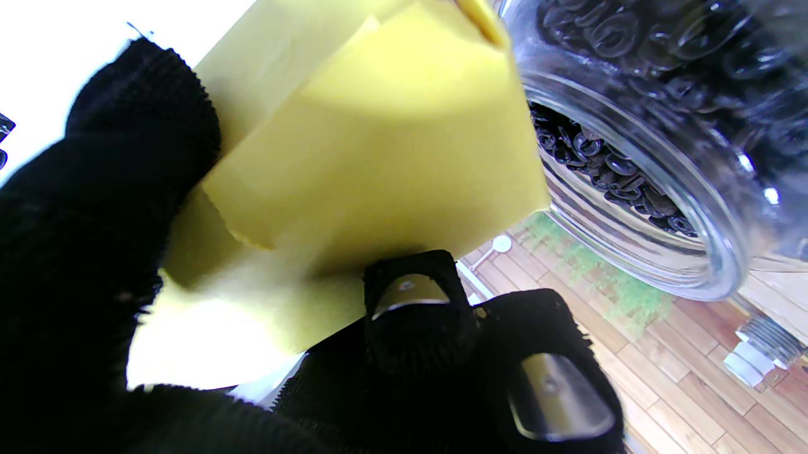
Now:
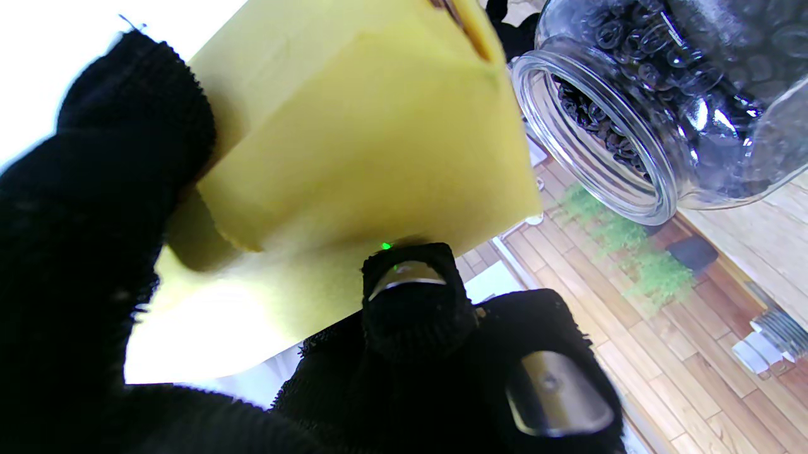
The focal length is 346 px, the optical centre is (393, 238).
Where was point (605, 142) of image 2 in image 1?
[593, 179]
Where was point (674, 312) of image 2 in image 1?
[659, 330]
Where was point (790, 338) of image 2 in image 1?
[777, 344]
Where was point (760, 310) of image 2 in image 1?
[743, 318]
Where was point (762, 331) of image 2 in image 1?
[749, 340]
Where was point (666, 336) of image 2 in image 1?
[656, 357]
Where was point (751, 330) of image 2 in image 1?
[738, 340]
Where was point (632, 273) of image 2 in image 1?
[611, 293]
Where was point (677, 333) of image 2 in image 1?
[666, 352]
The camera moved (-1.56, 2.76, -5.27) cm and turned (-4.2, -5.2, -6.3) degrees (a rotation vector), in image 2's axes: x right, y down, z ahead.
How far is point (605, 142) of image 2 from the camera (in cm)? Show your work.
Match in image 1: (593, 179)
Lens distortion: small
Corrected for the turn = (593, 179) rotated by (4.2, 5.2, 6.3) degrees = (648, 174)
Shift in x = 648 - 605 = 43 px
Pixels from centre = 648 - 393 = 255 px
Depth = (focal length * move right - pixels from centre * move ahead) / shift = (346 * (-1.56) - 255 * (-5.27)) / 43 = (-539.76 - (-1343.85)) / 43 = 804.09 / 43 = 18.7 cm
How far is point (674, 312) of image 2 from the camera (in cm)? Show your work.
Match in image 1: (659, 330)
Lens distortion: small
Corrected for the turn = (659, 330) rotated by (4.2, 5.2, 6.3) degrees = (695, 341)
Shift in y = 341 - 312 = 29 px
Pixels from centre = 341 - 238 = 103 px
Depth = (focal length * move down - pixels from centre * move ahead) / shift = (346 * 2.76 - 103 * (-5.27)) / 29 = (954.96 - (-542.81)) / 29 = 1497.77 / 29 = 51.6 cm
